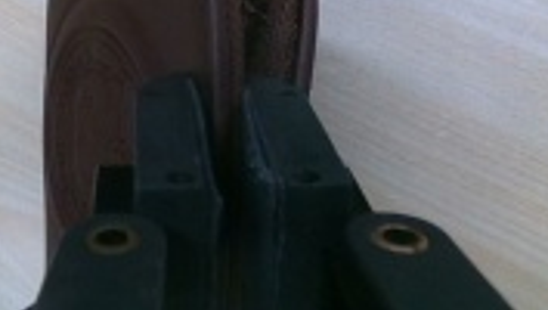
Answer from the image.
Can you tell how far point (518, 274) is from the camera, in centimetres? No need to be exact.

It's 20 centimetres away.

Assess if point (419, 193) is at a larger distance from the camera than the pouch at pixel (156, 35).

Yes

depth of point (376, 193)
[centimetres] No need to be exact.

Around 20 centimetres.

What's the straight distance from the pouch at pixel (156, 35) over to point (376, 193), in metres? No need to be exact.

Estimated: 0.09 metres.

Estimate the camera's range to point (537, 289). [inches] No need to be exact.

Somewhere near 8 inches.

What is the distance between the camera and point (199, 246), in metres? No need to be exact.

0.08 metres from the camera.

